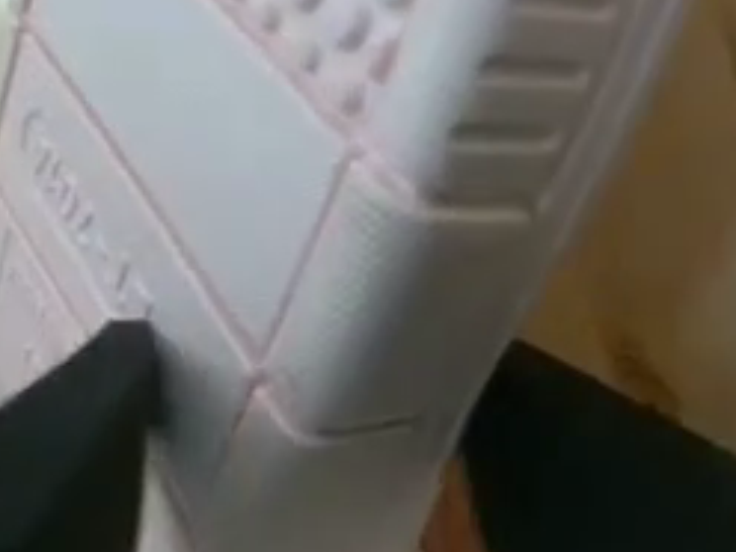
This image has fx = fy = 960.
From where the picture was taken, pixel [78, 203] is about 0.113 m away.
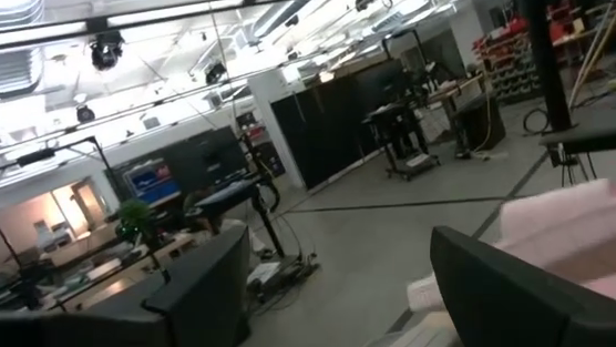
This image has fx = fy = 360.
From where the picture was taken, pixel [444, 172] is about 4.267 m away.
